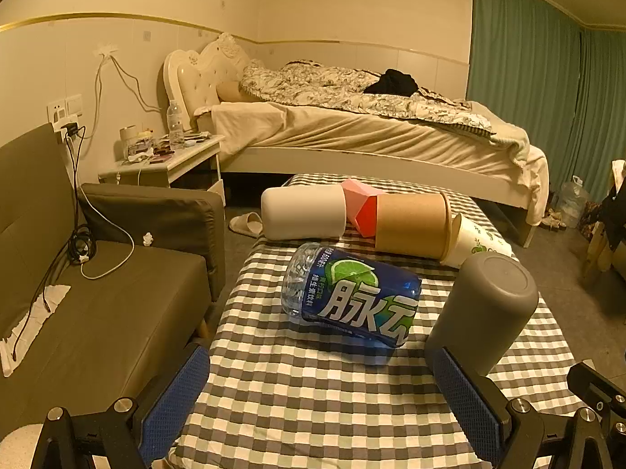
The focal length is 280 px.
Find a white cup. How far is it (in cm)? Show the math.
Location: (304, 211)
Opposite edges: (261, 214), (345, 211)
Apparent span = sqrt((345 - 261)^2 + (214 - 211)^2) = 84 px
Real span ≈ 10.4 cm
Distance from the camera = focal length * real span / apparent span = 280 * 10.4 / 84 = 34.7 cm
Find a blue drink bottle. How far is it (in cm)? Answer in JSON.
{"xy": [354, 298], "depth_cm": 21.4}
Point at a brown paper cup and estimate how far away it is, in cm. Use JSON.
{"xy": [413, 226], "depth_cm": 30.4}
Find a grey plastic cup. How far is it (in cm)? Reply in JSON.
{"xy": [485, 311], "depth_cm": 16.2}
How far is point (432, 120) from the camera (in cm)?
111.5
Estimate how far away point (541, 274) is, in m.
1.202
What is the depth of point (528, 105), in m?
2.029
